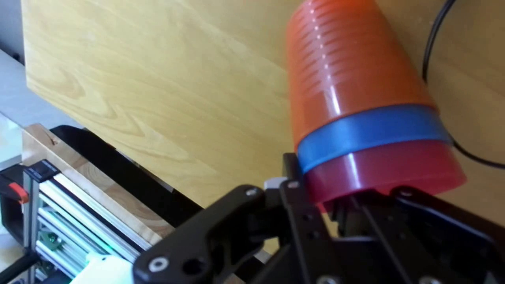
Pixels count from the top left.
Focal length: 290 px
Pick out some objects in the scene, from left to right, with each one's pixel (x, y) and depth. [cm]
1. wooden board: [39, 143], 50.4 cm
2. wooden board: [194, 92], 27.7 cm
3. black cable: [436, 25], 18.1 cm

